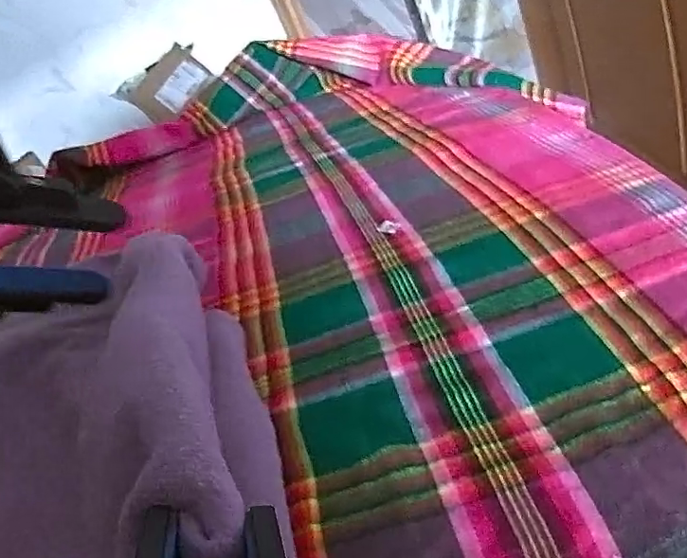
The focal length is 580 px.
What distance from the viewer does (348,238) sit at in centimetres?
33.7

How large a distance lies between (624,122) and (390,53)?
4.117ft

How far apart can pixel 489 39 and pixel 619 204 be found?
6.714 feet

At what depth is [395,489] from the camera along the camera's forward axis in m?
0.176

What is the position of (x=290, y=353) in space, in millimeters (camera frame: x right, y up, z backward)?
(-23, -33, -256)

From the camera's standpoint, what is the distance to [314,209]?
388mm

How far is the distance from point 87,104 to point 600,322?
1683 mm

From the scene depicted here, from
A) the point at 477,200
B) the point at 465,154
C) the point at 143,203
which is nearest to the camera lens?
the point at 477,200

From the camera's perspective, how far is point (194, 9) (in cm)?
154.2

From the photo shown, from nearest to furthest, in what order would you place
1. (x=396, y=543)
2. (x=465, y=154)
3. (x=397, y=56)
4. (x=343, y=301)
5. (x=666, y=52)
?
(x=396, y=543) < (x=343, y=301) < (x=465, y=154) < (x=397, y=56) < (x=666, y=52)

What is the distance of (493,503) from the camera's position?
0.161 m

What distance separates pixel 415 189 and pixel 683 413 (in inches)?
9.24

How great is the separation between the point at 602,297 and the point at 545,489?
98mm

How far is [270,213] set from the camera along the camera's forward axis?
0.405 metres

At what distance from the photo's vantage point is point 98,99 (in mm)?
1573

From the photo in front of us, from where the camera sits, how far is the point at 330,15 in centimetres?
189.4

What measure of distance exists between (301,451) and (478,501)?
68 millimetres

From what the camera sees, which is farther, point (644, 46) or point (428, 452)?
point (644, 46)

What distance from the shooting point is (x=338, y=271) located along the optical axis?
1.006 ft

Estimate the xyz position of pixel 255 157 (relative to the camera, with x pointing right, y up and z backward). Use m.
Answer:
(-0.077, 0.112, -0.528)

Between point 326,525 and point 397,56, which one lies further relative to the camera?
point 397,56

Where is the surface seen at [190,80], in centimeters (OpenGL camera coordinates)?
(-38.0, 54.1, -146.5)

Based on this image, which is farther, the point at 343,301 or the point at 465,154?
the point at 465,154
